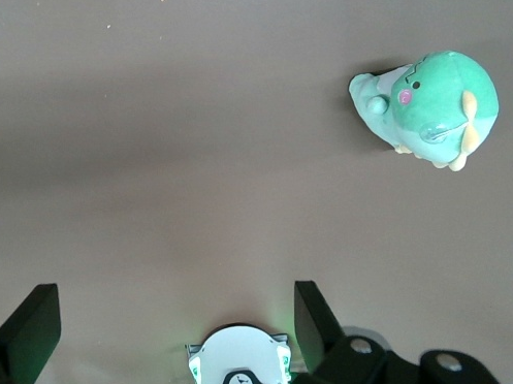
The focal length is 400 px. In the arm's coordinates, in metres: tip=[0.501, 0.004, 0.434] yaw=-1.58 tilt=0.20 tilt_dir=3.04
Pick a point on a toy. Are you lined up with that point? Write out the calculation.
Toy: at (434, 106)
Where the gripper would land: (198, 90)
Offset right in the image ≈ 0.251 m
Offset up in the image ≈ 0.012 m, ignoring height (the point only appears below the landing spot because of the viewpoint)
Image right, in the arm's axes = (cos(yaw), sin(yaw)) = (cos(-1.58), sin(-1.58)) = (-0.009, -1.000)
Image up, in the arm's axes = (-sin(yaw), cos(yaw)) = (1.000, -0.009)
Move = offset right × image right + offset up × image up = 0.251 × (-0.009, -1.000) + 0.012 × (1.000, -0.009) = (0.010, -0.251) m
Target = tip + move = (0.501, 0.004) + (0.010, -0.251) = (0.511, -0.247) m
Length of the move = √(0.010² + (-0.251)²) = 0.251 m
Lined up (within 0.02 m)? 0.251 ≥ 0.02, so no
